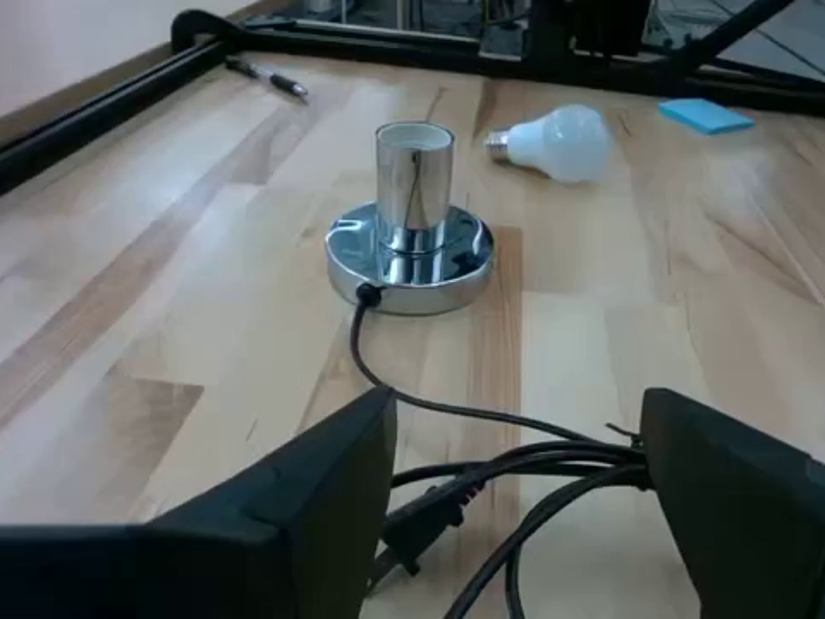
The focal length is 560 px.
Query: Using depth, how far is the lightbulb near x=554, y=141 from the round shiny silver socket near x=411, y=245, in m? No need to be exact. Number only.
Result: 0.17
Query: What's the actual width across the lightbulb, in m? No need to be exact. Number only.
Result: 0.05
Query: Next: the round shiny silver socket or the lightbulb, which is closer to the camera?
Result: round shiny silver socket
